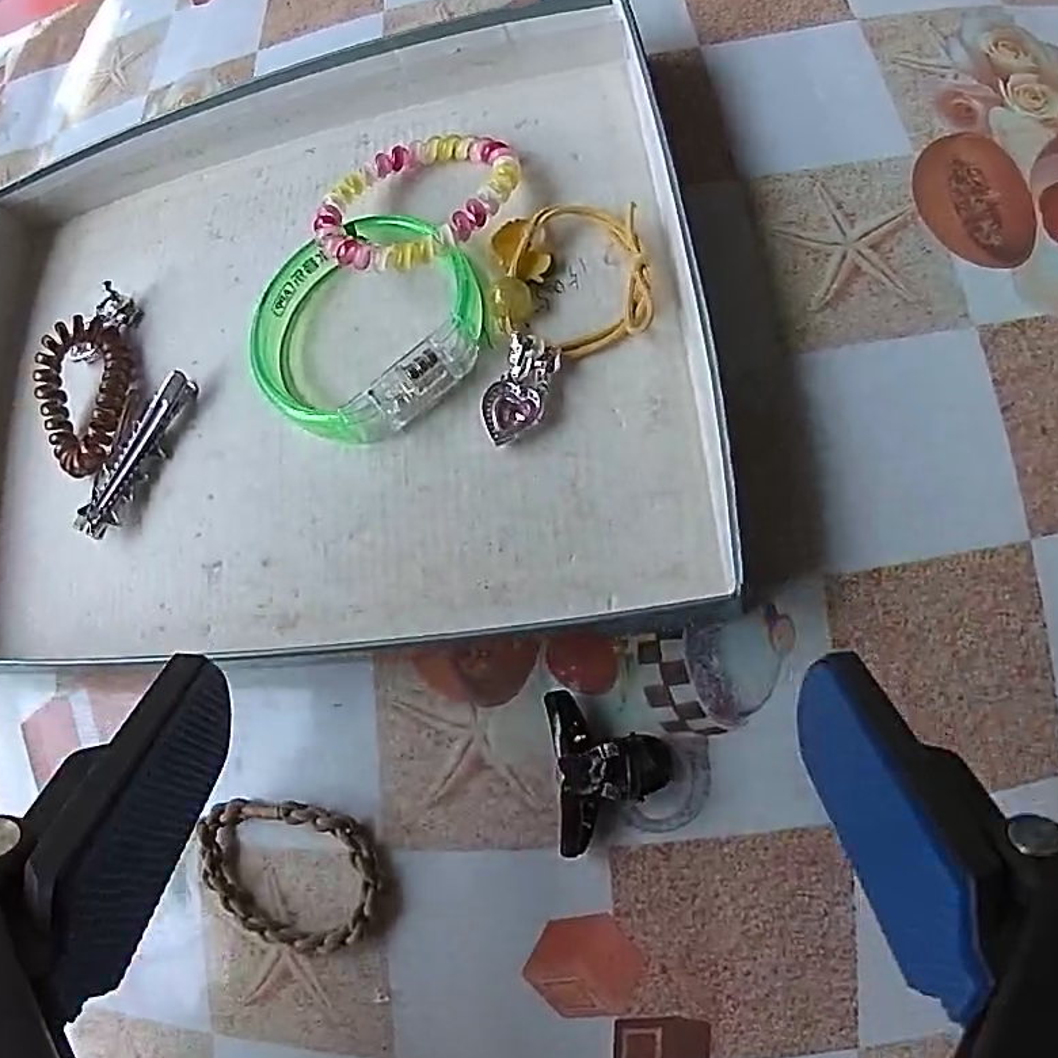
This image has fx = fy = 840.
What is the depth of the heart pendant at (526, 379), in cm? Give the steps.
Actual size ≈ 3.2 cm
Edge pixels: (495, 444), (543, 345)
Apparent size = sqrt((543 - 495)^2 + (444 - 345)^2) = 110 px
Distance from the camera = focal length * actual size / apparent size = 840 * 3.2 / 110 = 24.4 cm
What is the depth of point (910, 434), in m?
0.22
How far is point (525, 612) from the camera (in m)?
0.23
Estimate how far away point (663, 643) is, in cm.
21.6
